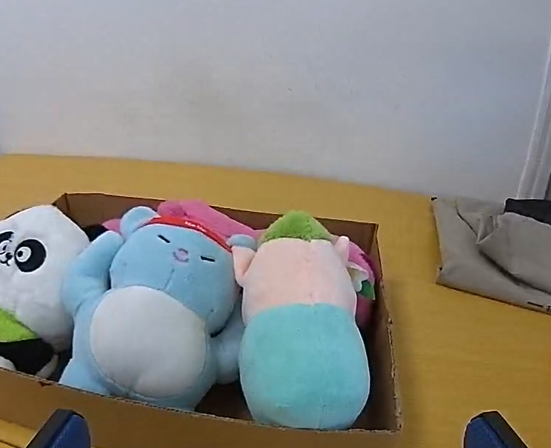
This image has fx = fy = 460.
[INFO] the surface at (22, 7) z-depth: 91.2 cm
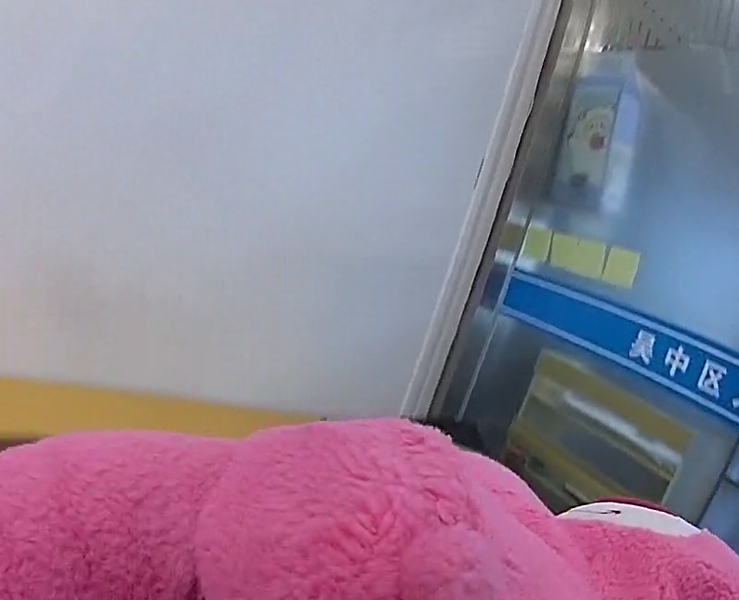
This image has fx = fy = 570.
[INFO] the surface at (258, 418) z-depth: 109.2 cm
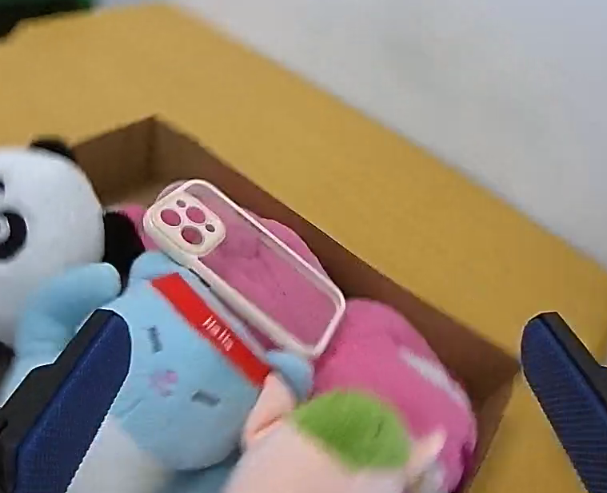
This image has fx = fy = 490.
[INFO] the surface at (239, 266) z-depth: 35.4 cm
